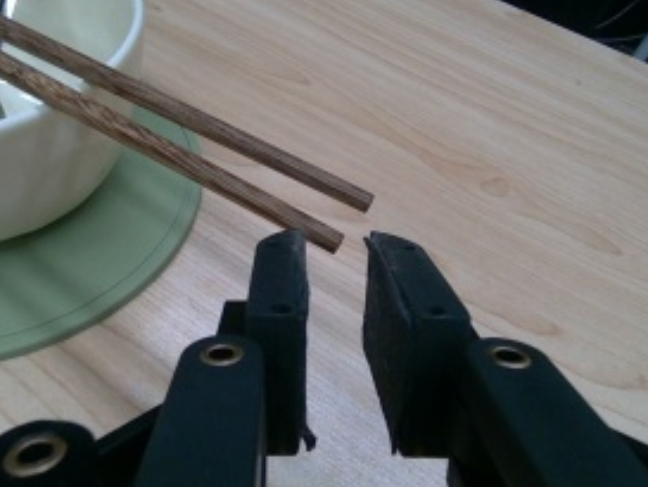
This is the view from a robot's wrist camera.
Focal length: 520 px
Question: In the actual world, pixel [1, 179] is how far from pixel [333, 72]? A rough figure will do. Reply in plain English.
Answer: My estimate is 19 centimetres.

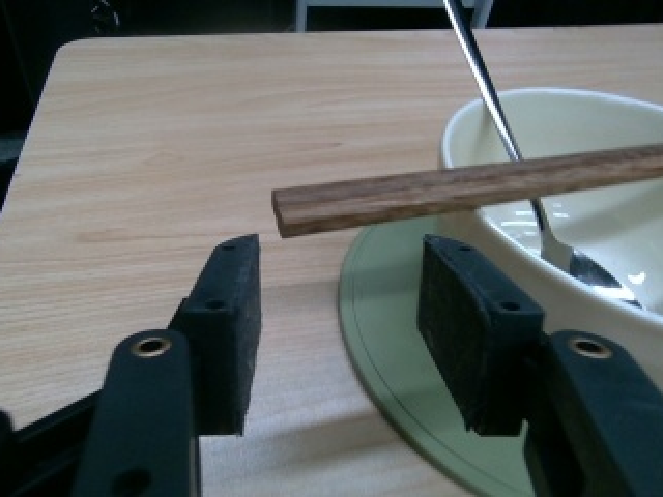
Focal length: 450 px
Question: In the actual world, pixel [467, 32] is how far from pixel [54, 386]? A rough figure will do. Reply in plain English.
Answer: My estimate is 19 centimetres.

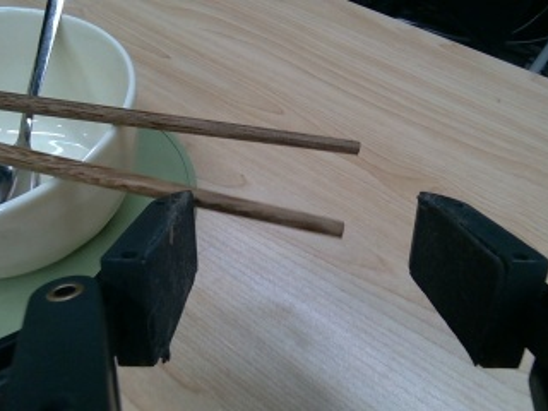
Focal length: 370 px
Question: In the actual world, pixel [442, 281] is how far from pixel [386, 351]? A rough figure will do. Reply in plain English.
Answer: My estimate is 8 centimetres.

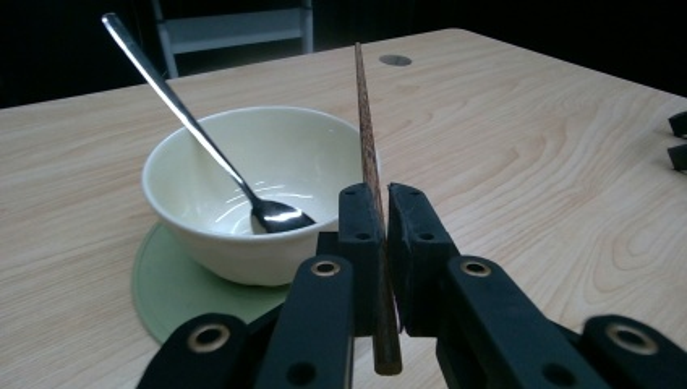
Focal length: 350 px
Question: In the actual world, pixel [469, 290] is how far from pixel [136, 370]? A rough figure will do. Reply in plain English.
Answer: My estimate is 17 centimetres.

